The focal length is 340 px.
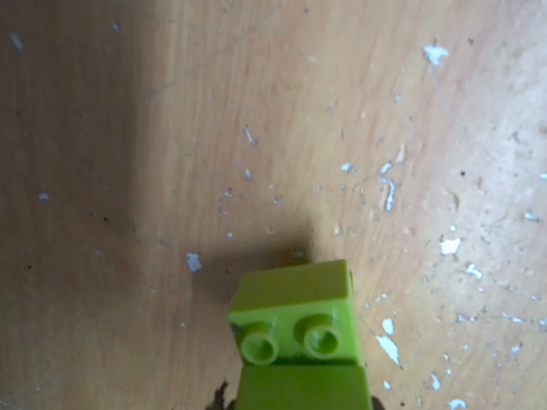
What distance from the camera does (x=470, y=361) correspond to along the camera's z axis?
4.72 inches

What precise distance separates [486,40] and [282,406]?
0.099 metres

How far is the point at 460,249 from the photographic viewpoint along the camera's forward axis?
0.106 metres

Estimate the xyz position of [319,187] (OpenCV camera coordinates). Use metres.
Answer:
(0.015, -0.005, 0.106)

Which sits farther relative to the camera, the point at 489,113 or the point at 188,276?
the point at 188,276

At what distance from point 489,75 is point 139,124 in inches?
3.99

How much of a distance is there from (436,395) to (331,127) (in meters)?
0.109

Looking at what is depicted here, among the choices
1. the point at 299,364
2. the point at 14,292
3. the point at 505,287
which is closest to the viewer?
the point at 299,364

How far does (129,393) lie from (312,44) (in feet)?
0.497

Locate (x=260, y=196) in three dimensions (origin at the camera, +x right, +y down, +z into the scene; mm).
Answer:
(-4, -2, 110)

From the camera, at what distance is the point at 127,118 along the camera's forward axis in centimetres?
10.8

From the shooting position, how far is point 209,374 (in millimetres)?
139

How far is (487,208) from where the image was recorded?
0.329 ft

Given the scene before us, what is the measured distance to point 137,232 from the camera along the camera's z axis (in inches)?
4.76

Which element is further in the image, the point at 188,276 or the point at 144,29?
the point at 188,276

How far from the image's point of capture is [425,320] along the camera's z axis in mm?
117

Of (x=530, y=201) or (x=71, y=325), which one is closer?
(x=530, y=201)

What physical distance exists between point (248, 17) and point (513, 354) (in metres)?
0.140

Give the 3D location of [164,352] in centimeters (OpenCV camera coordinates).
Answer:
(-4.4, 5.7, 13.8)

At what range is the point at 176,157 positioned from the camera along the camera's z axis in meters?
0.109

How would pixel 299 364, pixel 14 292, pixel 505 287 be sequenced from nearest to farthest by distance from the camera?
1. pixel 299 364
2. pixel 505 287
3. pixel 14 292

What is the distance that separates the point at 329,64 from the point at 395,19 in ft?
0.064

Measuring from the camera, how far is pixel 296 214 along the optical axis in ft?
0.360
